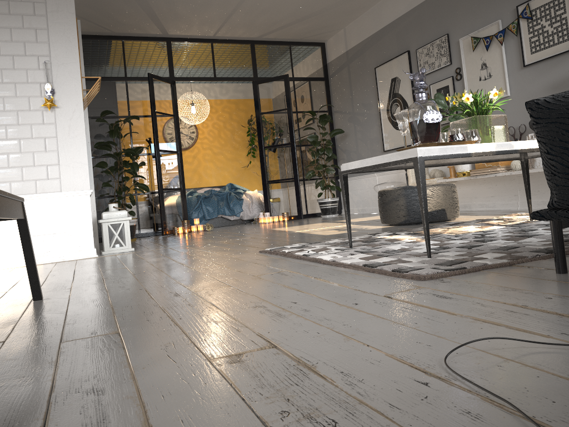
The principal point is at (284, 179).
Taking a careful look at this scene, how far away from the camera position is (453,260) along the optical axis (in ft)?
6.63

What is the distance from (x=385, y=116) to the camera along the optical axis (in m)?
7.03

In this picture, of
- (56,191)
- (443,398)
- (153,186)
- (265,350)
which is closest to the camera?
(443,398)

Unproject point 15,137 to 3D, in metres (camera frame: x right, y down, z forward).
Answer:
(-2.28, -0.36, 4.16)

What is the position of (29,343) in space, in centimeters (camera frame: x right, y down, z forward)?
(-72, 46, 139)

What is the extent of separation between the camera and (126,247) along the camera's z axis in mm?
4652

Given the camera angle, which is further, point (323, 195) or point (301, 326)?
point (323, 195)

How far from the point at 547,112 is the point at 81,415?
1487mm

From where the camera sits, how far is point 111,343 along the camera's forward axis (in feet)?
4.32

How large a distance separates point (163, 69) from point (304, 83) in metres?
2.37

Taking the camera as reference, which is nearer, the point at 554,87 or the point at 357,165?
the point at 357,165

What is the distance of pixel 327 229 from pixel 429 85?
2451 mm

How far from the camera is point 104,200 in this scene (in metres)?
7.03

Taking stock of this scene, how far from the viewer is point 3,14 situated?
4204mm

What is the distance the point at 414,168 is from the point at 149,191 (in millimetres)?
5699

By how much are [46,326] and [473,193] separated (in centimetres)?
495

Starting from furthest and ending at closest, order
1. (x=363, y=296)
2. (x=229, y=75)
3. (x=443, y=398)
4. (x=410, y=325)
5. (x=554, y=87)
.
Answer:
1. (x=229, y=75)
2. (x=554, y=87)
3. (x=363, y=296)
4. (x=410, y=325)
5. (x=443, y=398)

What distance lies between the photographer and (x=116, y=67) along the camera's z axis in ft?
23.7

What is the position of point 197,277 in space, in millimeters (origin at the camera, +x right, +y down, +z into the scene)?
(-424, 477, 2398)

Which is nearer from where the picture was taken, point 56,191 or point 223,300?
point 223,300

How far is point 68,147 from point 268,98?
13.5 ft

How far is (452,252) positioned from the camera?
2.28 m

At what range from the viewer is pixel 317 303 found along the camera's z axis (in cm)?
155
